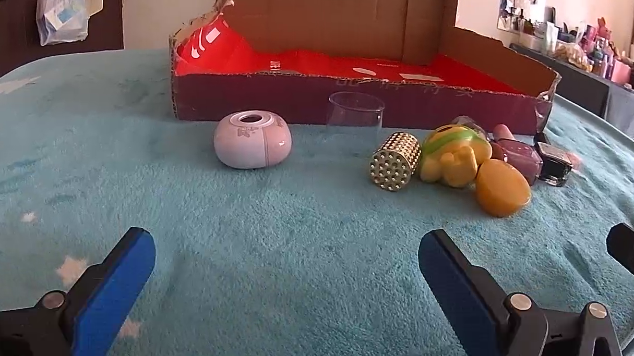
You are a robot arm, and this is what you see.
If the robot picked up the yellow-green toy, it would carry it to the pink round case at pixel (252, 147) by moving it to the left in the frame.
The cardboard box at pixel (270, 101), compared to the gold studded cylinder, appears on the left side in the image.
The gold studded cylinder is the target; the vertical direction the cardboard box at pixel (270, 101) needs to travel in the image is down.
